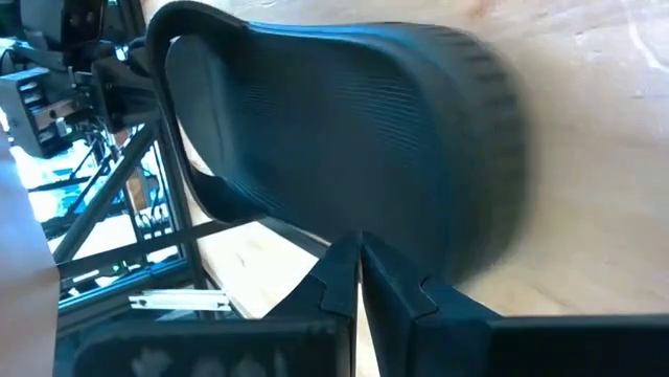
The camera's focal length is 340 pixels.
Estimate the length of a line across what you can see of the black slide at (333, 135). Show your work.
Actual size ≈ 9.2 cm
Edge pixels: (323, 237), (345, 25)
Apparent size = √((345 - 323)² + (237 - 25)²) = 213 px
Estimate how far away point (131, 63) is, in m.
0.30
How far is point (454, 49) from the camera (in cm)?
10.4
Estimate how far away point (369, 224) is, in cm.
13.9
